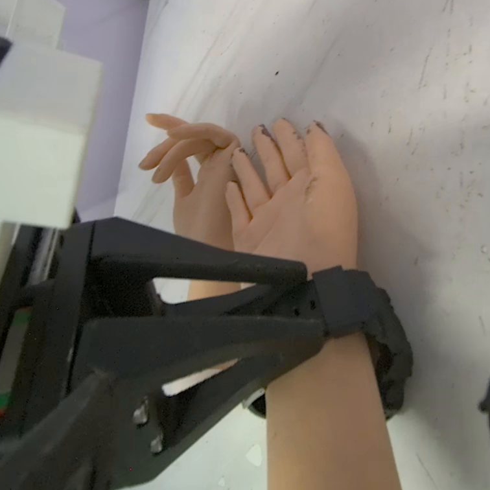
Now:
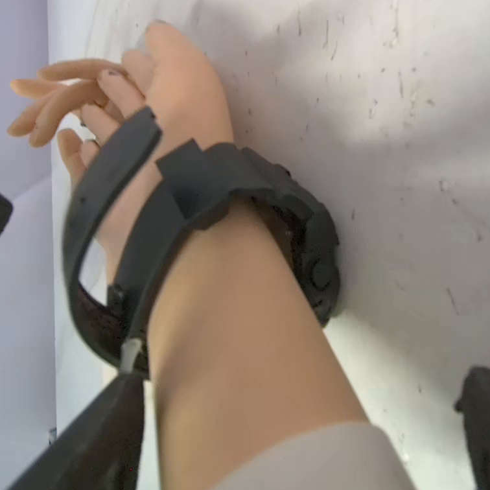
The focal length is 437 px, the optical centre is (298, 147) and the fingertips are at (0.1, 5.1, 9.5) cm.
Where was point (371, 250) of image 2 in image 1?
[428, 287]
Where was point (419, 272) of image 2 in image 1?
[461, 305]
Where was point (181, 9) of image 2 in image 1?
[287, 91]
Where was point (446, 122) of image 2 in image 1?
[489, 209]
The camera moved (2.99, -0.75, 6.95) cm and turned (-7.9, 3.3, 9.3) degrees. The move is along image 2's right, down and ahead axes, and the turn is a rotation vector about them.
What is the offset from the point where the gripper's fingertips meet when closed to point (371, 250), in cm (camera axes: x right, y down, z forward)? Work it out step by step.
Same point in image 1: (428, 287)
Lens distortion: small, but non-square pixels can throw off triangulation
Depth ≈ 13.0 cm
Right of the camera ≈ 2.2 cm
Down from the camera ≈ 2.9 cm
Offset = (right, down, depth) - fingertips = (2.2, 2.9, 13.0) - (0.1, 5.1, 9.5) = (2.1, -2.2, 3.5) cm
Between the fingers? no
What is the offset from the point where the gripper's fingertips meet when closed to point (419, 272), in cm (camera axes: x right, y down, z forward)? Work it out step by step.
Same point in image 1: (461, 305)
Lens distortion: small, but non-square pixels can throw off triangulation
Depth ≈ 11.6 cm
Right of the camera ≈ 3.2 cm
Down from the camera ≈ 3.1 cm
Offset = (right, down, depth) - fingertips = (3.2, 3.1, 11.6) - (0.1, 5.1, 9.5) = (3.1, -2.0, 2.1) cm
Between the fingers? no
